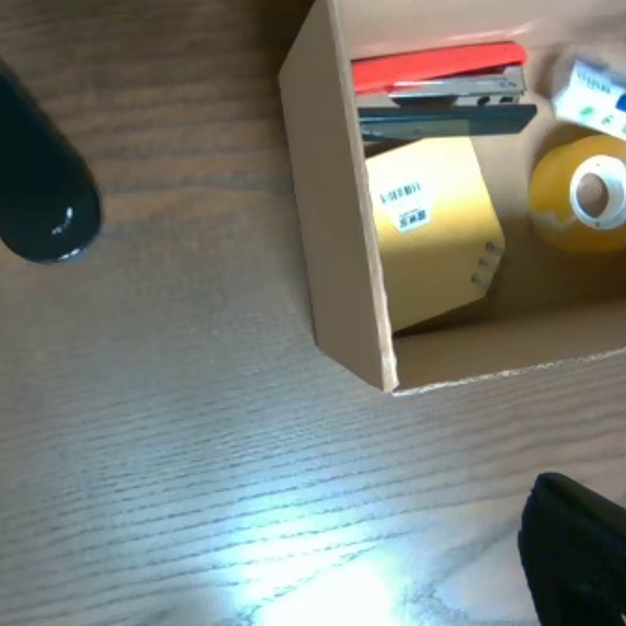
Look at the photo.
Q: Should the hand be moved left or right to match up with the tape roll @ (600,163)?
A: Hmm, right.
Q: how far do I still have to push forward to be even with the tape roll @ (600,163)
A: 21.4 centimeters forward.
